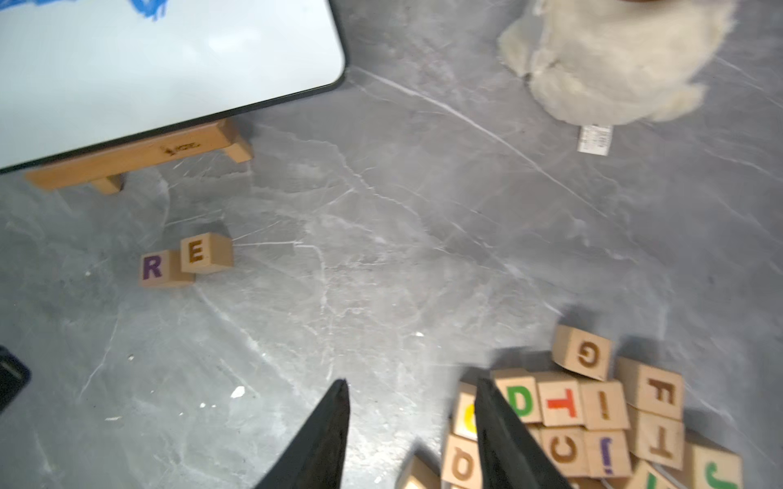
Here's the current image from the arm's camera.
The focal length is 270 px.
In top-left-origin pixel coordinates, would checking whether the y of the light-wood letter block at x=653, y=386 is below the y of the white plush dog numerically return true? no
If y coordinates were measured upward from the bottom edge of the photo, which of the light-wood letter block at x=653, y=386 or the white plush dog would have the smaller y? the light-wood letter block
